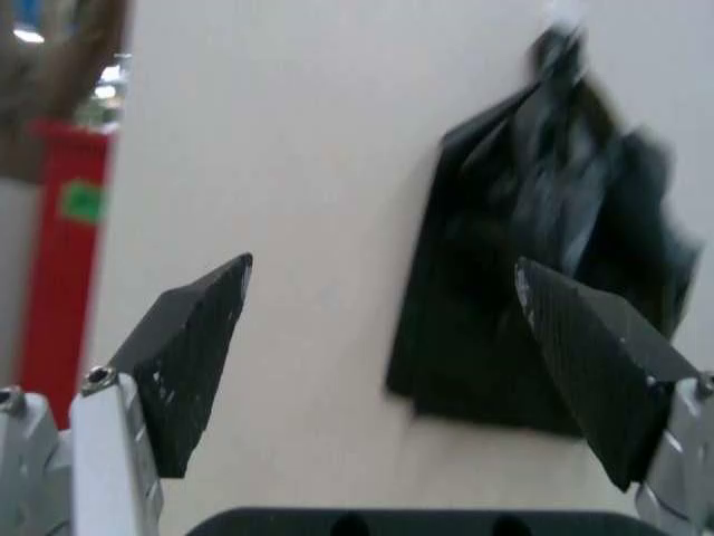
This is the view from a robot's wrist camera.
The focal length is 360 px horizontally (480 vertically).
Q1. Which lies at a shorter distance from the camera: pixel <187, 111> or pixel <430, 476>?
A1. Pixel <187, 111>

Q2. distance pixel <316, 135> and pixel <430, 476>
Give it in mm.
A2. 381 millimeters

Q3. is the camera less than 300 millimeters away from pixel <584, 462>
(yes/no)
A3. No

Q4. From the camera's point of view, is pixel <316, 135> more than 190 millimeters away? (yes/no)
A4. Yes

Q5. What is the depth value of pixel <590, 86>? Give it in mm.
A5. 467 millimeters

Q6. Range to pixel <441, 308>? Give it in mm.
A6. 458 millimeters

